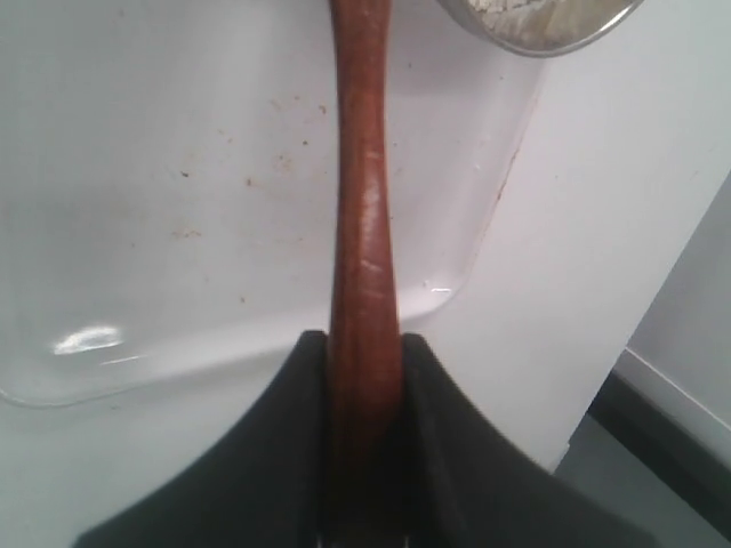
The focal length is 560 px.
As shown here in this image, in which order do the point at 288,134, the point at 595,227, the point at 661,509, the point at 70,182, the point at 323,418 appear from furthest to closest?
the point at 661,509 > the point at 595,227 > the point at 288,134 > the point at 70,182 > the point at 323,418

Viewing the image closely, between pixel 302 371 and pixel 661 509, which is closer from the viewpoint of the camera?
pixel 302 371

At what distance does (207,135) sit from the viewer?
22.2cm

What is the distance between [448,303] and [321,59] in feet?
0.640

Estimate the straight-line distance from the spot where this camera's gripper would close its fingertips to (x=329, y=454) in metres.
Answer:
0.025

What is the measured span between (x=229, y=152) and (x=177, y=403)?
132mm

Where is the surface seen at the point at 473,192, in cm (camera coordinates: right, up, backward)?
(6.5, 3.3, -33.4)

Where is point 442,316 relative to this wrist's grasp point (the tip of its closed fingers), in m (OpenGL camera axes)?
(0.053, -0.015, -0.257)

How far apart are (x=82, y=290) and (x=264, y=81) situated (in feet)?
0.358

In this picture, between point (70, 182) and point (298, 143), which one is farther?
point (298, 143)

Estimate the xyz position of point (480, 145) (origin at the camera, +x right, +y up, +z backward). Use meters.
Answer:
(0.066, 0.057, -0.318)

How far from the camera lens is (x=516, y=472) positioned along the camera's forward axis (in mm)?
75

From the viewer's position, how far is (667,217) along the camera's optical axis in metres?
0.510

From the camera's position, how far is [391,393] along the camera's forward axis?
96 mm

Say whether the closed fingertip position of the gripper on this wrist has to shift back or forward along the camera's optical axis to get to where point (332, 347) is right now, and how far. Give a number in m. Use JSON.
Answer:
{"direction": "back", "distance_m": 0.022}

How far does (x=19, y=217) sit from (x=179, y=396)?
0.395 ft

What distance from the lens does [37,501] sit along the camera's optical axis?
0.258 metres

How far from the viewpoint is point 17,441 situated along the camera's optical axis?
238 mm

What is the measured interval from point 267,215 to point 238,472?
188 millimetres

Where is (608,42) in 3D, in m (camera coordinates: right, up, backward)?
(0.146, 0.122, -0.339)

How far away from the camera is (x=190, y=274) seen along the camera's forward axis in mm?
247

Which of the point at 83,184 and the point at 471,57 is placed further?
the point at 471,57

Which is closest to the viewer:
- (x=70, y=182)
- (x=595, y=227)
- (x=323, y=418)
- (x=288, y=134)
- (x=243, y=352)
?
(x=323, y=418)

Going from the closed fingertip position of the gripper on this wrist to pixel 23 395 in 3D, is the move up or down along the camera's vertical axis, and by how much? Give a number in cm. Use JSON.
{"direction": "down", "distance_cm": 2.8}

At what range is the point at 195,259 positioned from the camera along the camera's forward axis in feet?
0.805

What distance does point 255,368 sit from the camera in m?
0.299

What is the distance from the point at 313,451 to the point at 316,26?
7.27 inches
